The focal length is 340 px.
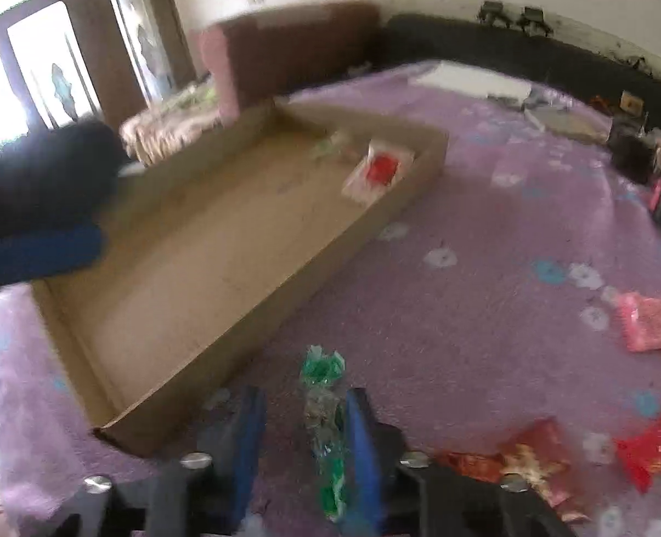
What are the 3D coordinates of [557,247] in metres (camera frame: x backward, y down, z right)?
(-0.197, -0.019, 0.158)

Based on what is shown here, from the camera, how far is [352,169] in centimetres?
27.3

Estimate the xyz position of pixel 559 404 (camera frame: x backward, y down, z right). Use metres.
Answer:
(-0.124, 0.060, 0.111)

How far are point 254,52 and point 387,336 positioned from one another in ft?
4.44

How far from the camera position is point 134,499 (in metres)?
0.05

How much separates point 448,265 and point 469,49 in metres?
1.47

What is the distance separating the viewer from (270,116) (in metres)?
0.35

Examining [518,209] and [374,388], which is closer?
[374,388]

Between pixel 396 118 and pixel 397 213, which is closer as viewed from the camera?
pixel 397 213

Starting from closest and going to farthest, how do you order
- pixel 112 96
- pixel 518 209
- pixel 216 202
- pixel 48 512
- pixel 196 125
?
1. pixel 48 512
2. pixel 518 209
3. pixel 216 202
4. pixel 196 125
5. pixel 112 96

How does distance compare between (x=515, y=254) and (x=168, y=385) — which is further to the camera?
(x=515, y=254)

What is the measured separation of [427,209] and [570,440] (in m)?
0.17

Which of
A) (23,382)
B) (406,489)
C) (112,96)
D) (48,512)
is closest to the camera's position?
(406,489)

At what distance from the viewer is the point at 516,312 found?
0.16 metres

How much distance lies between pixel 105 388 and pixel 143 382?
0.03 metres

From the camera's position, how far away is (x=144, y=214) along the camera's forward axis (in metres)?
0.27

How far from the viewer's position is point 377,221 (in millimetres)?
199

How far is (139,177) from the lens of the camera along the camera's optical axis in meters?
0.26

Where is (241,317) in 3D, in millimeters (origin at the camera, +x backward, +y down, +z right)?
(-131, 19, -35)

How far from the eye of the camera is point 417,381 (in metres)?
0.14

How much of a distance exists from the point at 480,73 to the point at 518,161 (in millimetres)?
384

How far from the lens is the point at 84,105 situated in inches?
80.38

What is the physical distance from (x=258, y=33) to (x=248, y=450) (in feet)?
4.69
